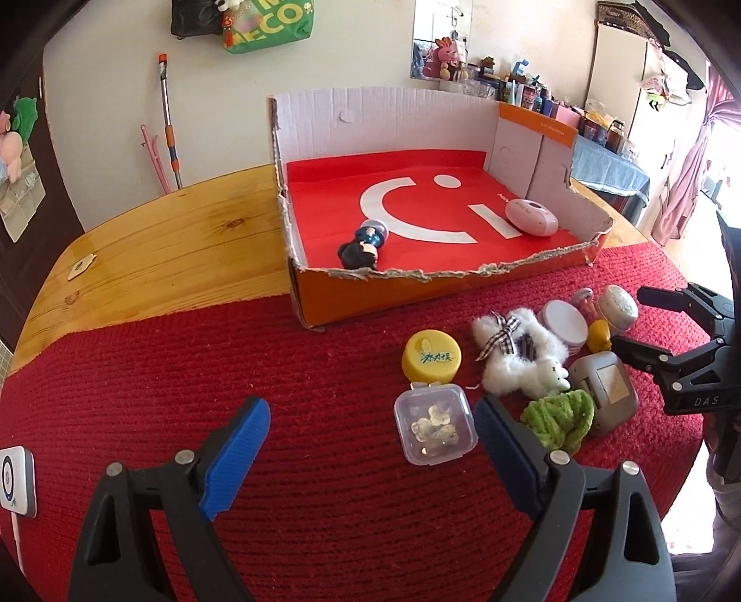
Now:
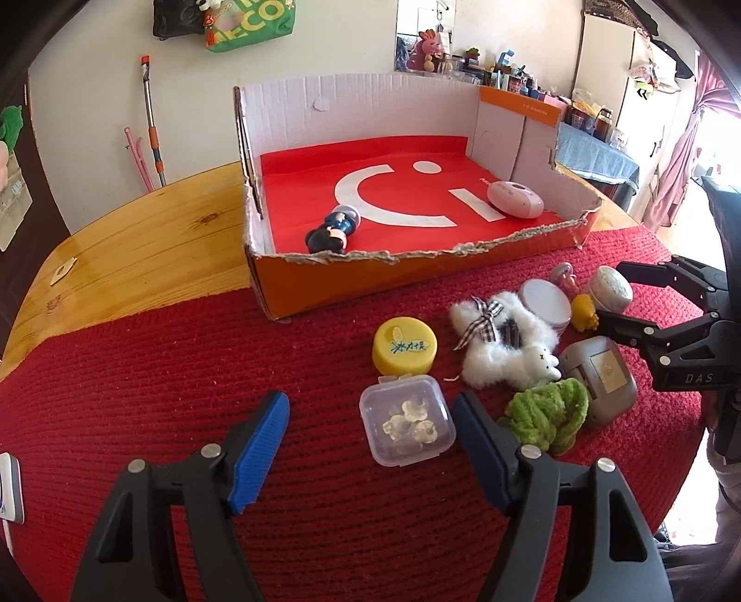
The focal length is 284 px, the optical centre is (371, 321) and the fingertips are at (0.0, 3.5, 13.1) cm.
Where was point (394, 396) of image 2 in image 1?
[424, 402]
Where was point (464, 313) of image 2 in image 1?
[485, 327]
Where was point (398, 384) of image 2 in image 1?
[428, 391]
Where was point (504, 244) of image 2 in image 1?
[523, 265]
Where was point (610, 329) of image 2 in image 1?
[625, 353]
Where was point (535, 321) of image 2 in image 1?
[548, 336]
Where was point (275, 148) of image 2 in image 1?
[301, 157]
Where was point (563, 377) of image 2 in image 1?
[572, 388]
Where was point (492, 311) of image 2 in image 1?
[511, 326]
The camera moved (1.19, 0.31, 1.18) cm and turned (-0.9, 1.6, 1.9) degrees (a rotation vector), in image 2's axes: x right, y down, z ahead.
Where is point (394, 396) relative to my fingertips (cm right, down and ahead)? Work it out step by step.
Same point in image 1: (424, 402)
Lens distortion: too large to triangulate
Depth by eye ≈ 10.9 cm
Right of the camera = (x - centre x) * depth / focal length = (394 - 371) * 10.9 / 284 = 0.9 cm
Down from the camera = (y - centre y) * depth / focal length = (396 - 321) * 10.9 / 284 = 2.9 cm
Offset = (right, down, depth) - fingertips = (0.9, 2.9, 10.9) - (0.0, 3.5, 13.1) = (0.9, -0.6, -2.2) cm
Between the fingers? maybe
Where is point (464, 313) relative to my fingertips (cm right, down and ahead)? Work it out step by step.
Same point in image 1: (485, 327)
Lens distortion: too large to triangulate
Depth by eye ≈ 13.8 cm
Right of the camera ≈ 4.7 cm
Down from the camera ≈ -0.4 cm
Offset = (right, down, depth) - fingertips = (4.7, -0.4, 13.8) - (0.0, 3.5, 13.1) = (4.7, -3.9, 0.7) cm
Between the fingers? no
